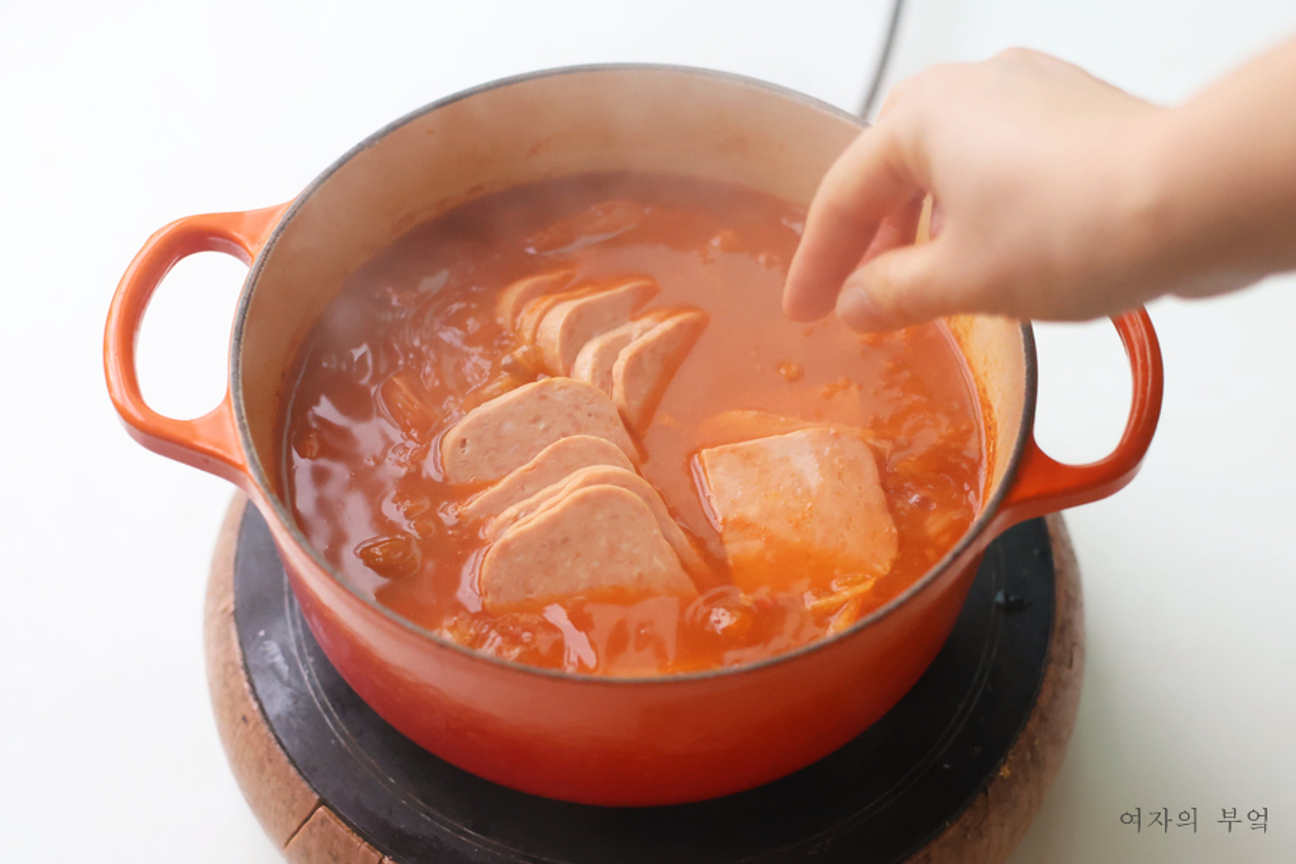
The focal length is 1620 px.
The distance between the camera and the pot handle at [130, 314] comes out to 44.0 centimeters.
